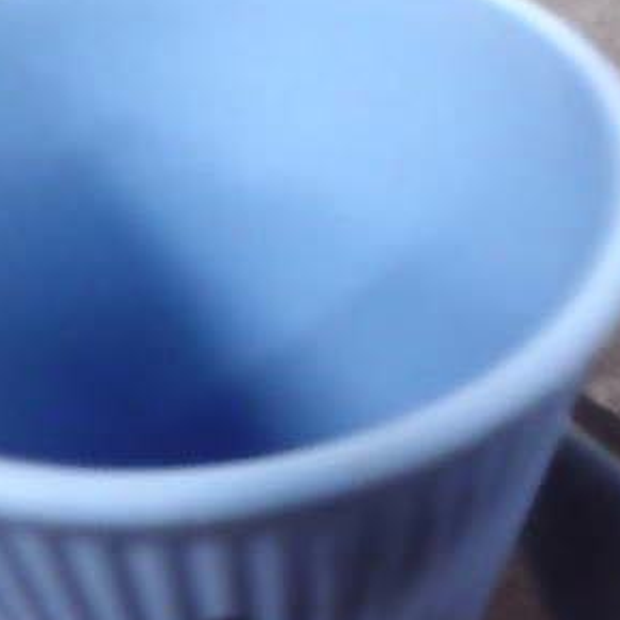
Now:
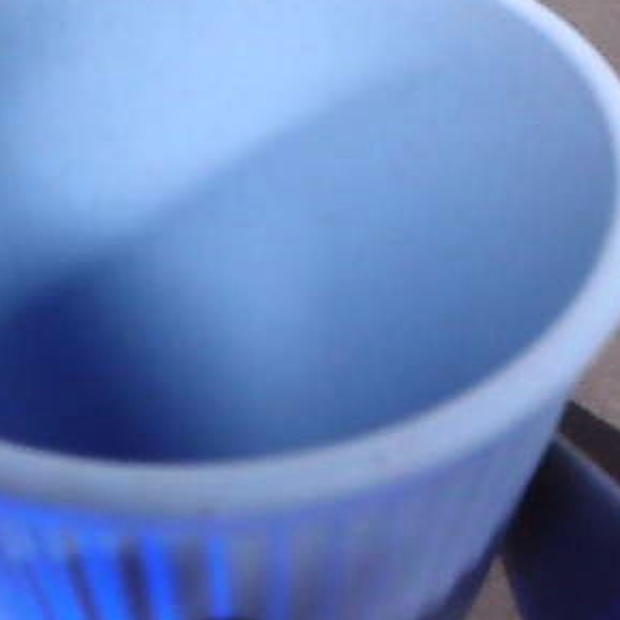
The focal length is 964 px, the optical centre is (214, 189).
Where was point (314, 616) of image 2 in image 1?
moved
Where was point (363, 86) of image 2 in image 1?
out of view
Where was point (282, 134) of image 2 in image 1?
out of view
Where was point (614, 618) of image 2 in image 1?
on the gripper
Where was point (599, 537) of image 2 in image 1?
on the gripper
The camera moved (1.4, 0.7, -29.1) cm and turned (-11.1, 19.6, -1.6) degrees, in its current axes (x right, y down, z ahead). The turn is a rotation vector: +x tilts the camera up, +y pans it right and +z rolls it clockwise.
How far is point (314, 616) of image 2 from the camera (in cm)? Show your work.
Match in image 1: it moved, so can't triangulate
Depth by eye ≈ 7.2 cm
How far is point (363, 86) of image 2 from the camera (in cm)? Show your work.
Match in image 1: out of view, so can't triangulate
Depth by eye ≈ 11.4 cm
